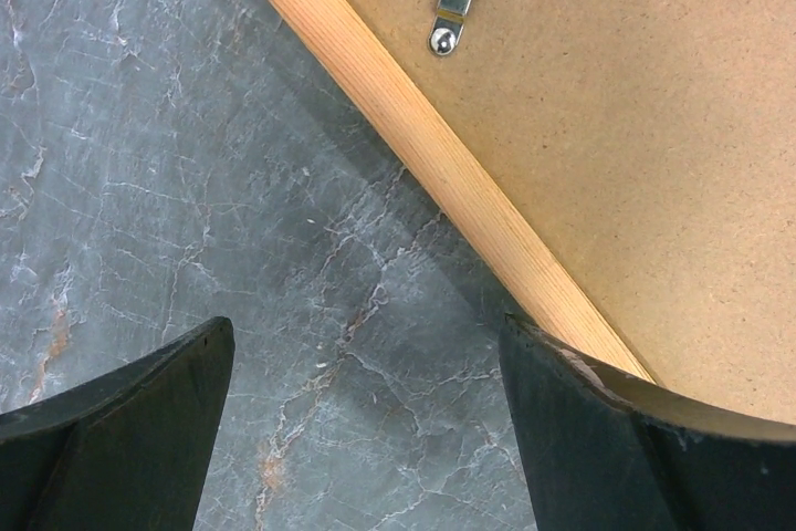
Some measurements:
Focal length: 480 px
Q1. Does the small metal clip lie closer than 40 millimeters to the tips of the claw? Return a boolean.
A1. false

